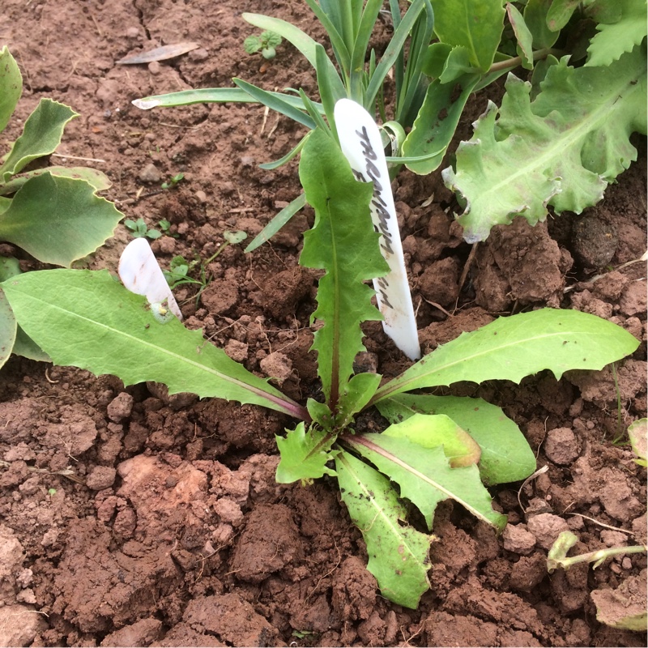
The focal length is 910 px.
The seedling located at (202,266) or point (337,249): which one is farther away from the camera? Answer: The seedling located at (202,266).
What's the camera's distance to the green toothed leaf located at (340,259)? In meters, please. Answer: 0.362 m.
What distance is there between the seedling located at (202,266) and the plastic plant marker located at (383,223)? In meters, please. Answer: 0.101 m.
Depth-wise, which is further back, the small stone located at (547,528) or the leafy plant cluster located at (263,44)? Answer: The leafy plant cluster.
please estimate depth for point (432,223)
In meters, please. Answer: 0.413 m.
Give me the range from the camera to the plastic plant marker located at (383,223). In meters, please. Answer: 0.358 m.
